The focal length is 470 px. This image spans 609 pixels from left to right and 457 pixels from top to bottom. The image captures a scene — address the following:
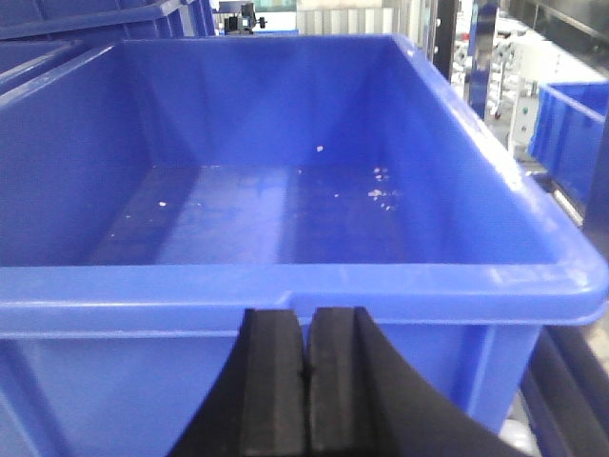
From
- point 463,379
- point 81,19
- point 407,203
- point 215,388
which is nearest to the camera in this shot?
point 215,388

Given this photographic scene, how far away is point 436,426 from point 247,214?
18.05 inches

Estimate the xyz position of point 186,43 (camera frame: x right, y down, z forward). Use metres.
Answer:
(-0.139, -0.200, 0.562)

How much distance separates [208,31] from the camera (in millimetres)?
779

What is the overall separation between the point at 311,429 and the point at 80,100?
46.0cm

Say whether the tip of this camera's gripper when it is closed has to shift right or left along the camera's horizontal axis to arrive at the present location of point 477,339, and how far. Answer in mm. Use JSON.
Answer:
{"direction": "right", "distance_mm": 65}

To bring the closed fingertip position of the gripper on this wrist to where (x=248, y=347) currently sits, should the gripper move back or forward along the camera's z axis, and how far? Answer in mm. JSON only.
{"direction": "back", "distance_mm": 23}

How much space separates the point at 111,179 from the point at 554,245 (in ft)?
1.479

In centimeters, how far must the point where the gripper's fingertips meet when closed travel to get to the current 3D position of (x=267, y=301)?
3.2

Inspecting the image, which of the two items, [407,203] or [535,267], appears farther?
[407,203]

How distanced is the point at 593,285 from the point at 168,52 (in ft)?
1.731

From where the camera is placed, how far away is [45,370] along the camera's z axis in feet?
0.607

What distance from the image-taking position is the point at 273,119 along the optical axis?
603 millimetres

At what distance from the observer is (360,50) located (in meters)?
0.562

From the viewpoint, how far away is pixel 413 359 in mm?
188

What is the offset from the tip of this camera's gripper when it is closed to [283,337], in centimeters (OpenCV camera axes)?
(-0.5, -0.3, -1.9)

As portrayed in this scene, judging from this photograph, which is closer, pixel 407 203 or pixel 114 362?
pixel 114 362

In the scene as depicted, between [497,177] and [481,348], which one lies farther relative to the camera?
[497,177]

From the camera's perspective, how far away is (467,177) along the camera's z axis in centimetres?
28.3

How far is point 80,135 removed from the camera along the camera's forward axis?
1.490 ft

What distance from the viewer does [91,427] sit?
0.206 metres

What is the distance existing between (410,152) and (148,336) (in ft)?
1.108

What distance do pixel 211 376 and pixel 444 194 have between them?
21.6 cm

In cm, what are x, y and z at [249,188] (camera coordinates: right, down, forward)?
(-6.6, -2.9, 57.6)

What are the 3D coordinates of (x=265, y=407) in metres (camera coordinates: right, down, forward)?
(-0.006, 0.033, 0.081)

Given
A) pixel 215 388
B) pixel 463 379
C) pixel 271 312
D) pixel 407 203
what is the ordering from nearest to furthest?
pixel 215 388
pixel 271 312
pixel 463 379
pixel 407 203

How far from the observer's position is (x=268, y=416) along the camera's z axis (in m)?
0.078
